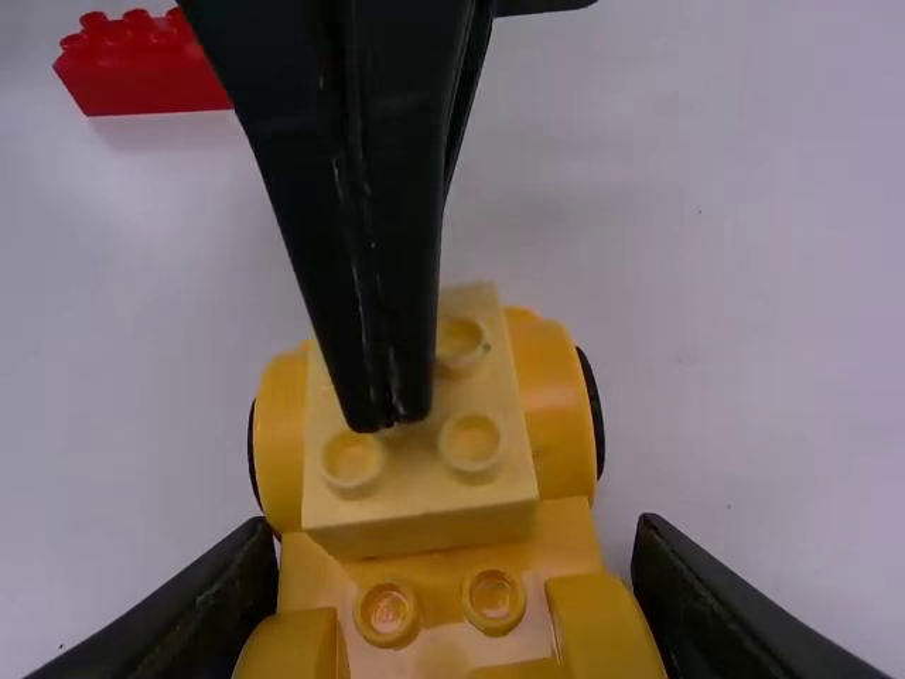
What two moves in the plane perpendicular to the gripper's axis would put the TCP in line with the pale-yellow brick located at (460,402)? Roughly is fine. Spell it out. Right: zero millimetres, then up: thirty-one millimetres.
